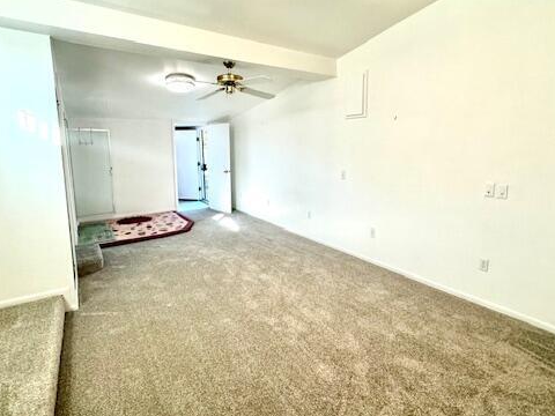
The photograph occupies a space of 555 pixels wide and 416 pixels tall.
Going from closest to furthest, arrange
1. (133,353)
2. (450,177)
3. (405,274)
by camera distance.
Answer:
(133,353) → (450,177) → (405,274)

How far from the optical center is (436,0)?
2.40 m

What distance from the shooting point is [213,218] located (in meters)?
5.83

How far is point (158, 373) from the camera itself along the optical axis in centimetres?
190

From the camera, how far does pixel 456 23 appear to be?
2320 mm

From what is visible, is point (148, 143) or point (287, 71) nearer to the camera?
point (287, 71)

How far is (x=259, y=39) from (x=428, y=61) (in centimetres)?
170

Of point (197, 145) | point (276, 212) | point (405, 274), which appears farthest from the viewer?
point (197, 145)

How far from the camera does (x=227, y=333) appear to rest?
2.27 m

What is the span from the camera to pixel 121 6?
6.93 feet

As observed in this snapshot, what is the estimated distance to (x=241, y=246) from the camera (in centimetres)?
417

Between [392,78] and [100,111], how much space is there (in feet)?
16.0

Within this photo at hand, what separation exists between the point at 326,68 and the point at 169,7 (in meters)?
1.98

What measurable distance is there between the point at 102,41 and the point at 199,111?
3475 millimetres

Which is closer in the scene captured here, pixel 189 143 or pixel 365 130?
pixel 365 130

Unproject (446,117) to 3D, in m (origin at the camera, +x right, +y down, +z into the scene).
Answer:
(1.58, -0.85, 2.52)

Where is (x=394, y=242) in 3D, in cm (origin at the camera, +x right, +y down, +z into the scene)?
(133, 37, 321)

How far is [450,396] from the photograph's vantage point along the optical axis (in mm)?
1648

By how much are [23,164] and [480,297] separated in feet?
13.0

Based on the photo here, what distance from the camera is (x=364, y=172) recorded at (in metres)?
3.42

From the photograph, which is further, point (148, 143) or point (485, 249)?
point (148, 143)

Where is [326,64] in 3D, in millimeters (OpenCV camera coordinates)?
(635, -1844, 3450)

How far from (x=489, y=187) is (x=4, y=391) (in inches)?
136
